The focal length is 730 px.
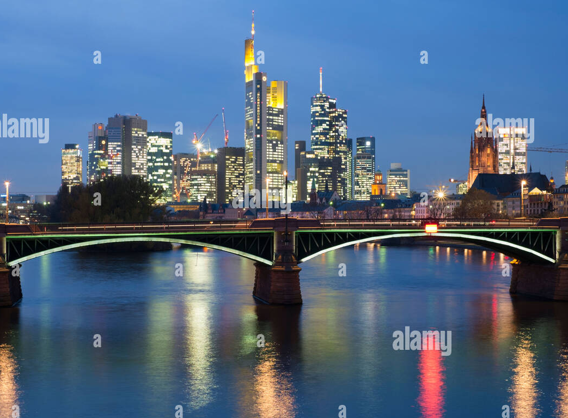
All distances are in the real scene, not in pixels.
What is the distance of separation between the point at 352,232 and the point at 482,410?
3204cm

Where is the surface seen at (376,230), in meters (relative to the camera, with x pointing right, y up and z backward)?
(8.39, -1.93, -66.52)

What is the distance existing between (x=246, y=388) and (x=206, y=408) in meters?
3.80

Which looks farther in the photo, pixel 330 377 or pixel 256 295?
pixel 256 295

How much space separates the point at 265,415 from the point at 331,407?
3425mm

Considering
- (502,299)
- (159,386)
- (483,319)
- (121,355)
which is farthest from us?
(502,299)

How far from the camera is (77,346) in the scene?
1857 inches

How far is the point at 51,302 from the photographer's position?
66.4 m

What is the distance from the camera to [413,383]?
38.9 meters

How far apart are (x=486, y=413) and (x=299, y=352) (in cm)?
1449

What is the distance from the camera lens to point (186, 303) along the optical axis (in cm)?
6795

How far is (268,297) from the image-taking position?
6483 cm

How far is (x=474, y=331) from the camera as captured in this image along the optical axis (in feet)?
177

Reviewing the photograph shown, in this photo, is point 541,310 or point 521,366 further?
point 541,310

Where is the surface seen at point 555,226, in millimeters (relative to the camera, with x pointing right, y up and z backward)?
(25201, -1684, -68731)

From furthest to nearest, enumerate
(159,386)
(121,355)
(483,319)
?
1. (483,319)
2. (121,355)
3. (159,386)

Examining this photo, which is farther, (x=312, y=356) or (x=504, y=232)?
(x=504, y=232)

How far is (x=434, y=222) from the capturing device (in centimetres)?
6934

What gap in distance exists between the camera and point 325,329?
176ft

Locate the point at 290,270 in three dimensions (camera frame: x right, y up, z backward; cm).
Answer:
(56, -529, -6266)

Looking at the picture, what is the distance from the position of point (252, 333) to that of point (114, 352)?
10.4 m

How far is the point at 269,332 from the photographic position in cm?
5200

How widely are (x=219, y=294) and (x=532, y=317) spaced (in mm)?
30446
